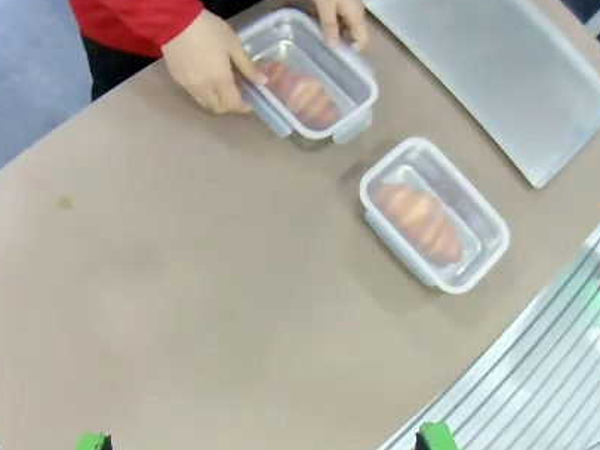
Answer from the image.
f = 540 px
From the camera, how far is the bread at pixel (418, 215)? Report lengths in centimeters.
The bread at pixel (418, 215) sits 65.5 centimeters from the camera.
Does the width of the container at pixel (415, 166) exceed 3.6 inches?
Yes.
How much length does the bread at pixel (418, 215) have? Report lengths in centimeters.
The true length of the bread at pixel (418, 215), not its pixel size, is 13.9 centimeters.
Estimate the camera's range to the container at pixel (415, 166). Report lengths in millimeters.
The depth of the container at pixel (415, 166) is 695 millimeters.
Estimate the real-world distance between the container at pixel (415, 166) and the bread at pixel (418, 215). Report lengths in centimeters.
The container at pixel (415, 166) and the bread at pixel (418, 215) sit about 8.4 centimeters from each other.
